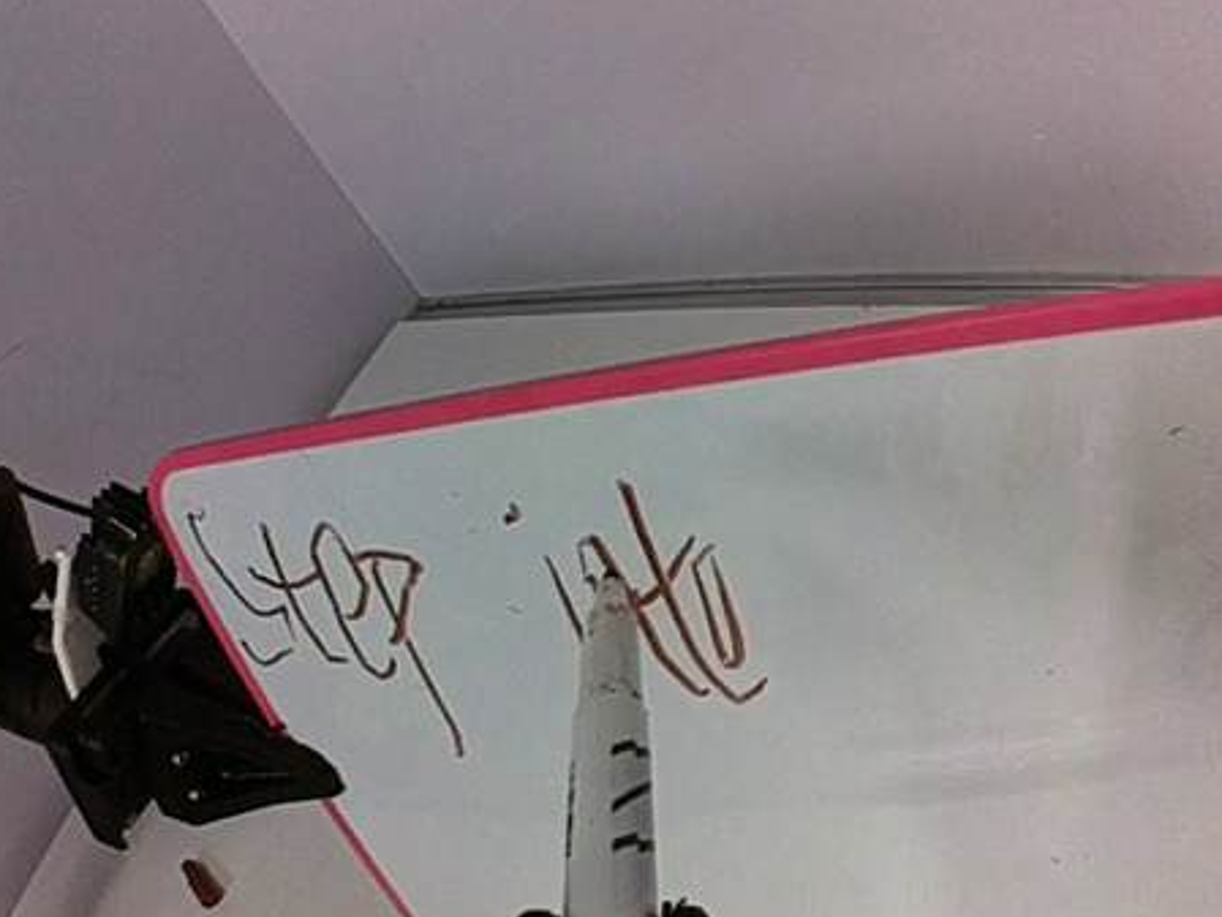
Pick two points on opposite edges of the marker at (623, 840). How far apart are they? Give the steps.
Real size ≈ 1.0 cm
Edges: (567, 840), (654, 840)
Size in the image = 654 - 567 = 87 px
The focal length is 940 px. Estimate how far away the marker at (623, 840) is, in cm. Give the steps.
Depth = focal length * real size / size in the image = 940 * 1.0 / 87 = 10.8 cm
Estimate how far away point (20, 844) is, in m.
0.619
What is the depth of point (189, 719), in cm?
31.6
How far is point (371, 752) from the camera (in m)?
0.307
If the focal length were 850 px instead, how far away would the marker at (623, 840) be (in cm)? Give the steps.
Depth = focal length * real size / size in the image = 850 * 1.0 / 87 = 9.8 cm
